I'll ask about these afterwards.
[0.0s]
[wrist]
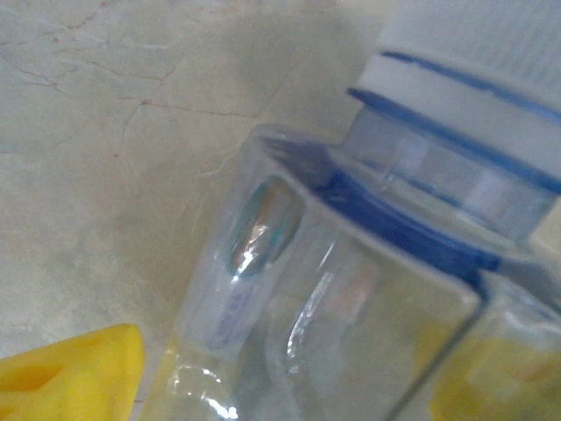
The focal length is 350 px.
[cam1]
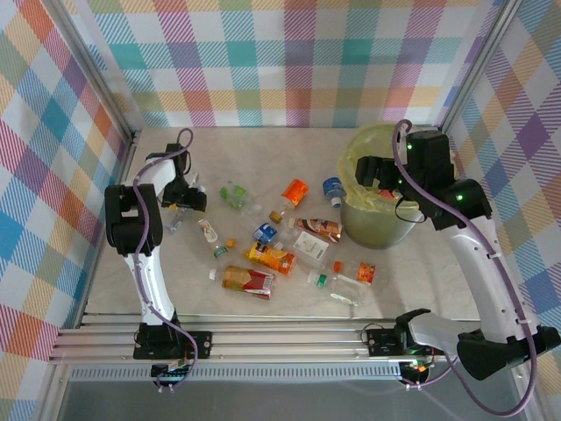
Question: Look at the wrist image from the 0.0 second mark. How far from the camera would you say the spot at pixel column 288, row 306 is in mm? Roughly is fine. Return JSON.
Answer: {"result_mm": 75}

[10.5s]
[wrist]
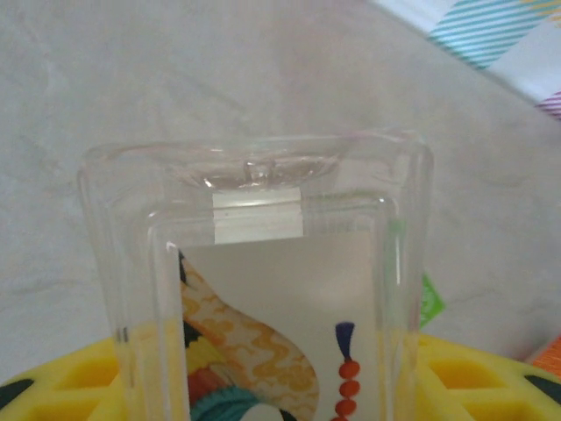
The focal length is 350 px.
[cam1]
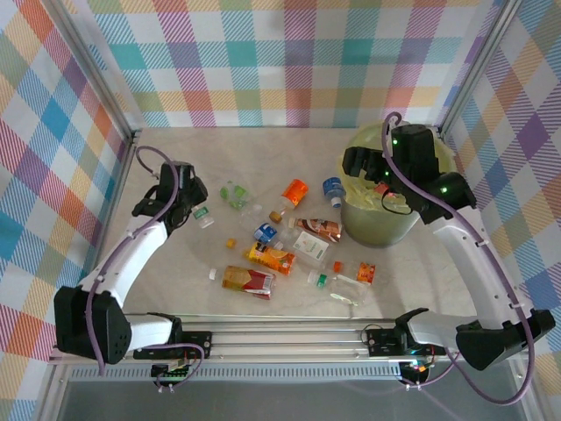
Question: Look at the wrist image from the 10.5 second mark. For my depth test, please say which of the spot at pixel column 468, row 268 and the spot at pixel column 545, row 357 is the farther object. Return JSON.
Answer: {"result": "spot at pixel column 468, row 268"}

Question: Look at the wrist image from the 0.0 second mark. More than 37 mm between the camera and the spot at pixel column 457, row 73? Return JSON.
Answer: {"result": true}

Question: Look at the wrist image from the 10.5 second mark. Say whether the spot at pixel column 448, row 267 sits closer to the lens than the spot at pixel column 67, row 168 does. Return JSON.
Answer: {"result": false}

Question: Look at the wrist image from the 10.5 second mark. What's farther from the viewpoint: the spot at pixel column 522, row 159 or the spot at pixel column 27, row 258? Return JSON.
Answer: {"result": "spot at pixel column 522, row 159"}

